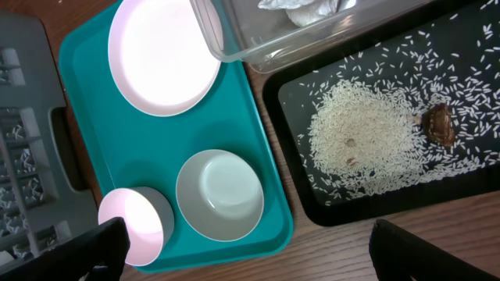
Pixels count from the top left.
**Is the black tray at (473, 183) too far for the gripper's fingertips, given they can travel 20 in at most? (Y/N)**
N.

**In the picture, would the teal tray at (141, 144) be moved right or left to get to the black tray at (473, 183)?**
Right.

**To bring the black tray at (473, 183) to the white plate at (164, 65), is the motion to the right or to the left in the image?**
Left.

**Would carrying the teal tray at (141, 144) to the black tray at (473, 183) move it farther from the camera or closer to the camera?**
Closer.

